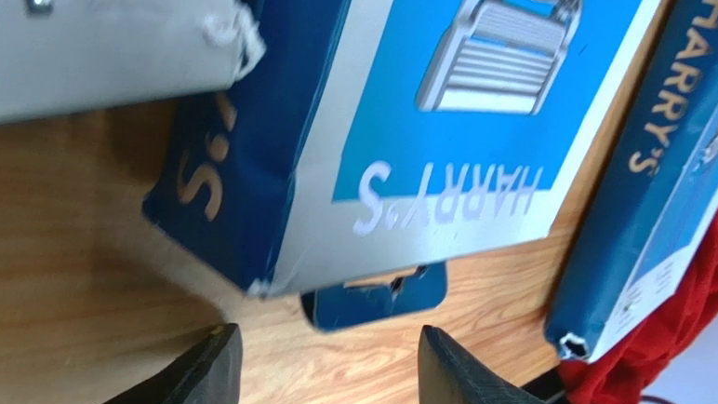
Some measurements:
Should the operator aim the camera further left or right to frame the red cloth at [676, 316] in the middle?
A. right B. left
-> A
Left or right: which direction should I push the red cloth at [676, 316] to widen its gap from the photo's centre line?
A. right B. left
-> A
